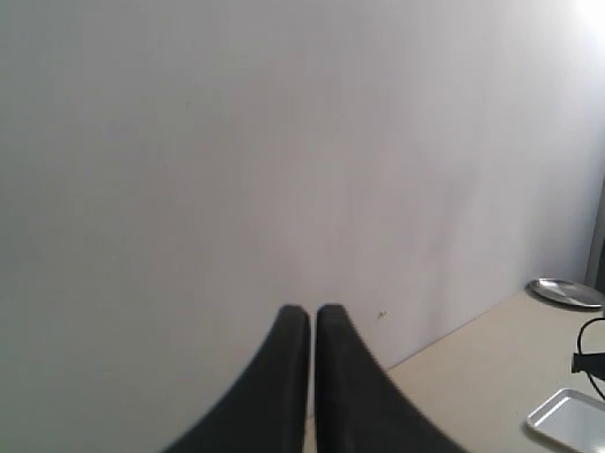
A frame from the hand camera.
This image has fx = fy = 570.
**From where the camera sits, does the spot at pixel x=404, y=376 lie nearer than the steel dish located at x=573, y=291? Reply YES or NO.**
YES

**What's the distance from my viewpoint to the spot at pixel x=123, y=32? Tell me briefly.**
Maybe 0.531 meters.

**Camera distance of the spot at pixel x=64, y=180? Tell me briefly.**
About 0.533 meters.

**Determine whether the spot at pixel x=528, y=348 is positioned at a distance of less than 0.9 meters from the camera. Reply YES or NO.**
NO

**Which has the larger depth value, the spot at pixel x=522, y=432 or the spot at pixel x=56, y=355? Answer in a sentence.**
The spot at pixel x=522, y=432 lies farther out.

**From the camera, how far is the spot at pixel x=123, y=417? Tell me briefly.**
Depth: 0.661 meters.

